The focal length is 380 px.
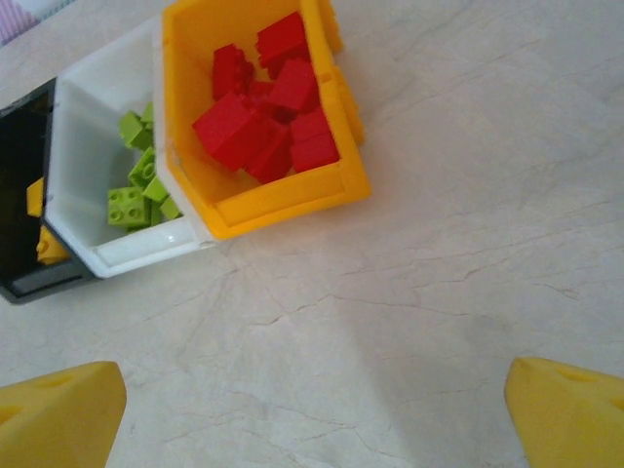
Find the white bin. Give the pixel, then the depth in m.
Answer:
(127,249), 0.303 m

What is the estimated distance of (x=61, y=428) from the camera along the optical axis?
0.072 meters

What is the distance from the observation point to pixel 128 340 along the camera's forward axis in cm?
33.7

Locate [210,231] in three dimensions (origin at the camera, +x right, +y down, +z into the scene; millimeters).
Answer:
(-70, -3, 276)

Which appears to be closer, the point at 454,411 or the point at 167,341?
the point at 454,411

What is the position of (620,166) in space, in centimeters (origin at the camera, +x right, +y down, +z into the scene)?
(17.9, -3.9, 21.6)

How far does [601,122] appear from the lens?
0.226 metres

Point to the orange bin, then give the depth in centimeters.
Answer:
(292, 200), 25.7 centimeters

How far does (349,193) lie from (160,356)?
0.210 m

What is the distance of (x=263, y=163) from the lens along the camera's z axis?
0.276 metres

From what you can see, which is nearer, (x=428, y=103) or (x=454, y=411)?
(x=454, y=411)

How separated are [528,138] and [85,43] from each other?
1.690 ft

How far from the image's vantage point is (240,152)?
268 mm

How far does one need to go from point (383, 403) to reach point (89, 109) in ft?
1.140

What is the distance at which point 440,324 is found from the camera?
0.236 m

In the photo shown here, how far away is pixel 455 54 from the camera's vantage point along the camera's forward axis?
10.75 inches

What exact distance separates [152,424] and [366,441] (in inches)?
6.96

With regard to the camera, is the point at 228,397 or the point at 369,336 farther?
the point at 228,397

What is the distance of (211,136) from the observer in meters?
0.258
